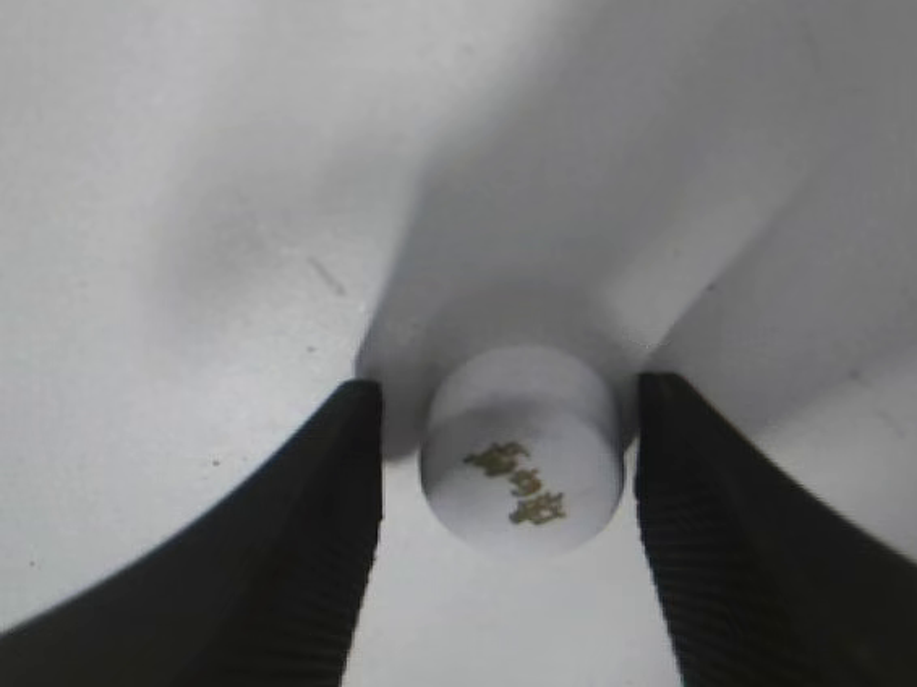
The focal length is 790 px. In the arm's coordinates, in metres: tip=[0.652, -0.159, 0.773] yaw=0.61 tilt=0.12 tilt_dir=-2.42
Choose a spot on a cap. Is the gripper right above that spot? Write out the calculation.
Cap: pixel (522, 460)
Spot straight below the gripper: (514, 435)
Error right in the picture ~ 0.002 m
Error up in the picture ~ 0.008 m (measured parallel to the ground, though from here the point appears below the landing spot)
Picture right, in the arm's axes = (cos(yaw), sin(yaw)) = (cos(0.61), sin(0.61)) = (0.820, 0.573)
Picture up, in the arm's axes = (-sin(yaw), cos(yaw)) = (-0.573, 0.820)
Move = error right * picture right + error up * picture up = 0.002 * (0.820, 0.573) + 0.008 * (-0.573, 0.820) = (-0.003, 0.008) m
New position = tip + move = (0.652, -0.159) + (-0.003, 0.008) = (0.649, -0.151) m
Distance to move = sqrt((-0.003)**2 + 0.008**2) = 0.009 m
Lined up (within 0.02 m)? 0.009 < 0.02, so yes
